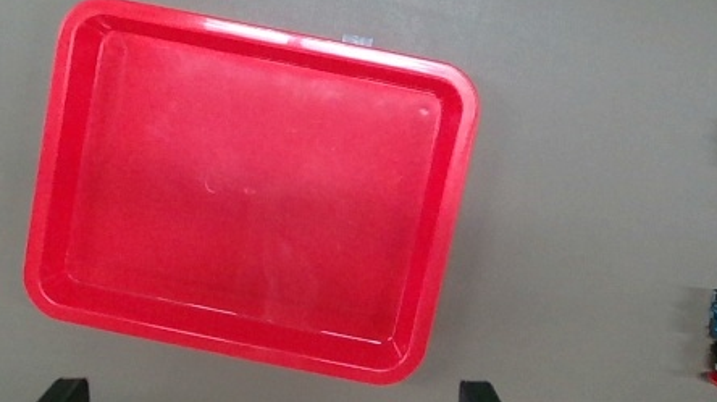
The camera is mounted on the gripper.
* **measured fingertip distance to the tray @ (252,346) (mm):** 356
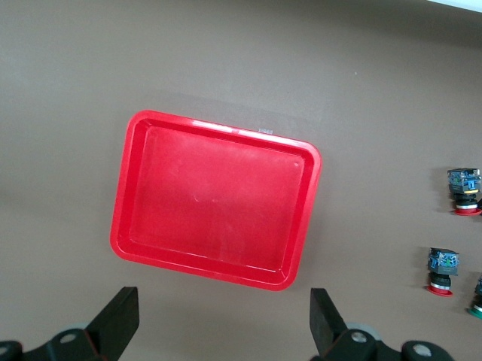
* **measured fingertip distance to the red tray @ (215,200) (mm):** 362
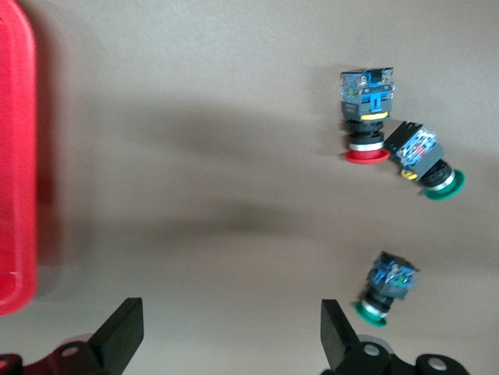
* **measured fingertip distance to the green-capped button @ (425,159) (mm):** 223
